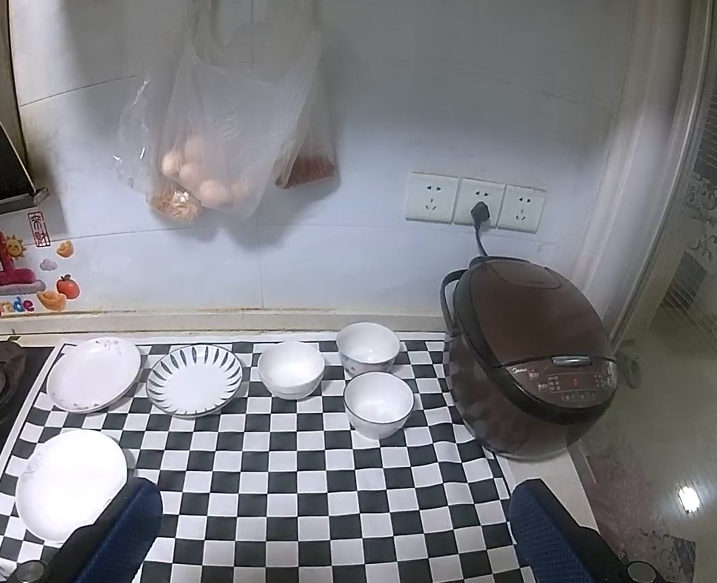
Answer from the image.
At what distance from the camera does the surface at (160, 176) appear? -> The camera is separated from the surface at (160, 176) by 59.5 centimetres.
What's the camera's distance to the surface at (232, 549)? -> Measured from the camera, the surface at (232, 549) is 47.4 centimetres away.
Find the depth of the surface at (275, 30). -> In camera coordinates, the surface at (275, 30) has a depth of 52.0 centimetres.
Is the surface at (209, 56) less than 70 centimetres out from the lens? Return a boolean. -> true
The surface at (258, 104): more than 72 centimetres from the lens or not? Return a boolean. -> false
